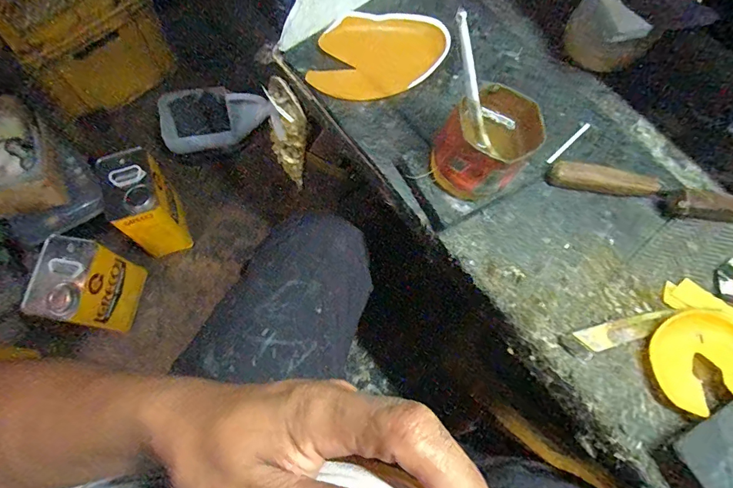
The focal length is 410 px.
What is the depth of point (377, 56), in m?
0.449
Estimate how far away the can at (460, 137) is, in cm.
39.4
